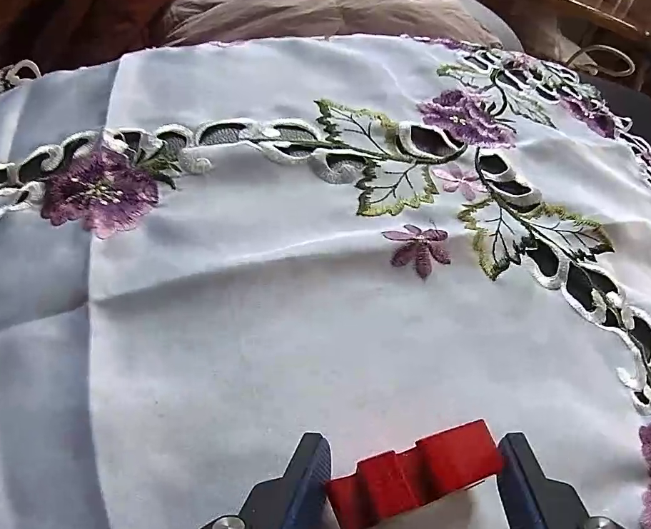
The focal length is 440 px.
Question: Taking the small red notched block at [415, 482] as the reference, how far behind it is the white embroidered cloth at [280, 328] in depth (mm)? Leave out the unit.
Answer: 52

Question: Point [172, 320] is how far from the camera (mm)? Leave out the unit.
Answer: 143

Question: Now find how far the small red notched block at [415, 482] is from the white embroidered cloth at [280, 328]. Give it in mm. Leave out the unit.
Answer: 71

